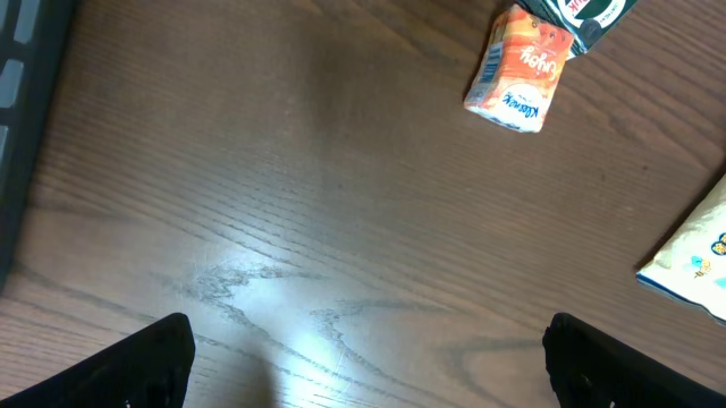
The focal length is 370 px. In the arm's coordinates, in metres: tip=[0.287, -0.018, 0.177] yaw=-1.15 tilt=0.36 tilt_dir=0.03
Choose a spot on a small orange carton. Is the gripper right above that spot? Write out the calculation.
Small orange carton: pixel (511, 95)
Going straight down, the gripper lands at: (328, 220)
Offset right in the picture ≈ 0.123 m
Offset up in the picture ≈ 0.089 m
Picture right, in the arm's axes = (cos(yaw), sin(yaw)) = (cos(-1.15), sin(-1.15)) = (0.408, -0.913)
Picture up, in the arm's axes = (-sin(yaw), cos(yaw)) = (0.913, 0.408)
Move = offset right · picture right + offset up · picture up = 0.123 · (0.408, -0.913) + 0.089 · (0.913, 0.408) = (0.131, -0.076) m
Goal = tip + move = (0.287, -0.018) + (0.131, -0.076) = (0.418, -0.094) m
Distance to move = √(0.131² + (-0.076)²) = 0.151 m
Lined up (within 0.02 m)? 0.151 ≥ 0.02, so no
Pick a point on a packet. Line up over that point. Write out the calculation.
Packet: pixel (684, 272)
Going straight down, the gripper lands at: (328, 220)
Offset right in the picture ≈ 0.311 m
Offset up in the picture ≈ -0.051 m
Picture right, in the arm's axes = (cos(yaw), sin(yaw)) = (cos(-1.15), sin(-1.15)) = (0.408, -0.913)
Picture up, in the arm's axes = (-sin(yaw), cos(yaw)) = (0.913, 0.408)
Move = offset right · picture right + offset up · picture up = 0.311 · (0.408, -0.913) + (-0.051) · (0.913, 0.408) = (0.080, -0.305) m
Goal = tip + move = (0.287, -0.018) + (0.080, -0.305) = (0.367, -0.323) m
Distance to move = √(0.080² + (-0.305)²) = 0.315 m
Already lined up (within 0.02 m)? 0.315 ≥ 0.02, so no
